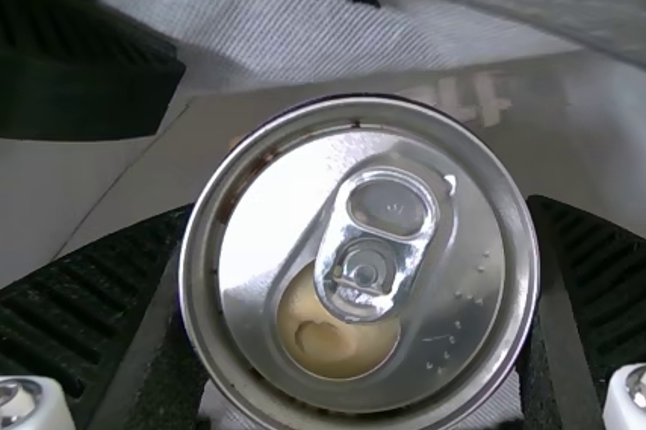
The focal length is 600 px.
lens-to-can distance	0.09m
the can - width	0.05m
